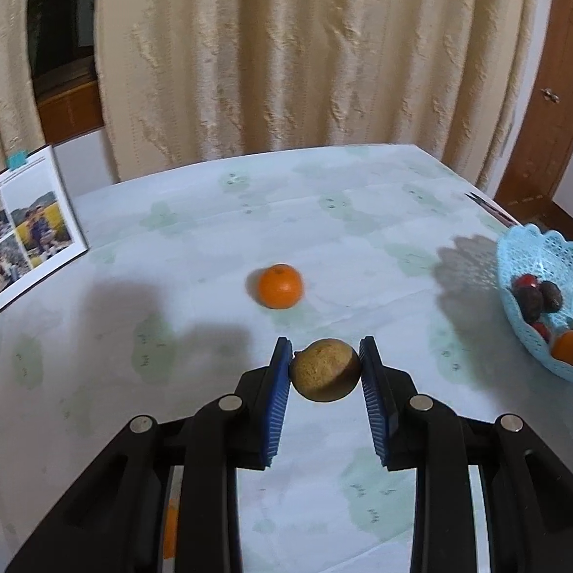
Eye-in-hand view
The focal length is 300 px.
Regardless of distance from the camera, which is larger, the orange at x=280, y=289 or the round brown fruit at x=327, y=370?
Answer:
the orange
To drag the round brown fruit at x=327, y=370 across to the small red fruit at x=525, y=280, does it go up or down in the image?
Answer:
up
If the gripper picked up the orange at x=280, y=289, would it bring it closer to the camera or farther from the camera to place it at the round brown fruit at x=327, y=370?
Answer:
closer
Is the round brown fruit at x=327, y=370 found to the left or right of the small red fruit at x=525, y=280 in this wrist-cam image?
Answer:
left
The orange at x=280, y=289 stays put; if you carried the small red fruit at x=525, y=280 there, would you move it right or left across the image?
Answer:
left
